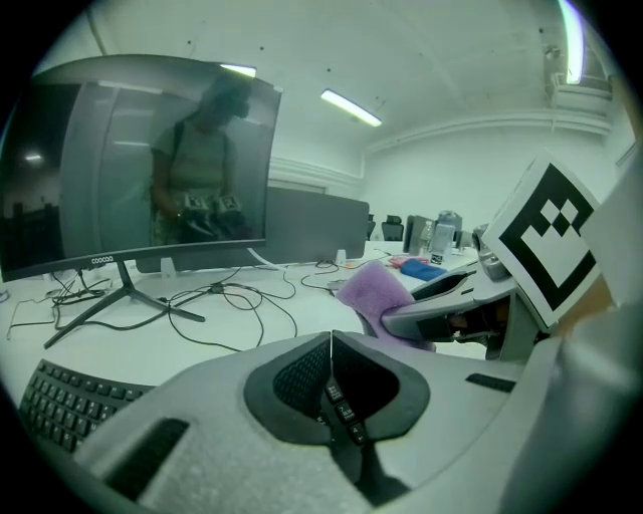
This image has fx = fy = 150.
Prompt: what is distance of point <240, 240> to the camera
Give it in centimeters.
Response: 27.7 cm.

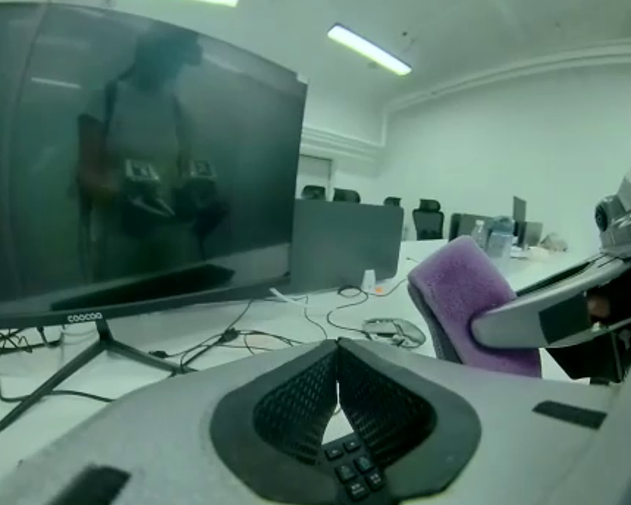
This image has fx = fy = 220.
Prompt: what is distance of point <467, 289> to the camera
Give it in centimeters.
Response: 13.2 cm.

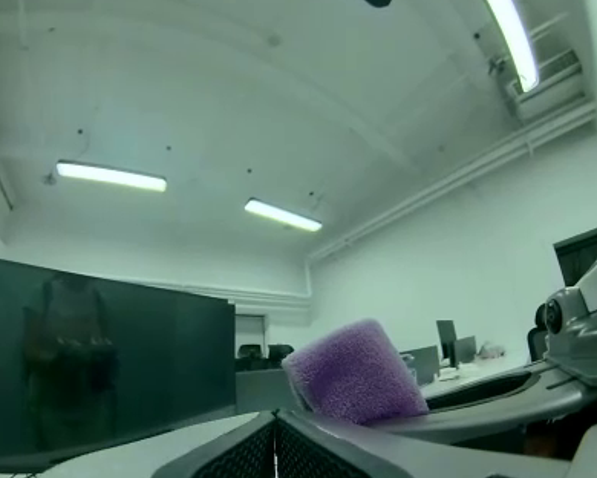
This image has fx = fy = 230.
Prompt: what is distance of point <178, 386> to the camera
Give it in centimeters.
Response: 38.0 cm.

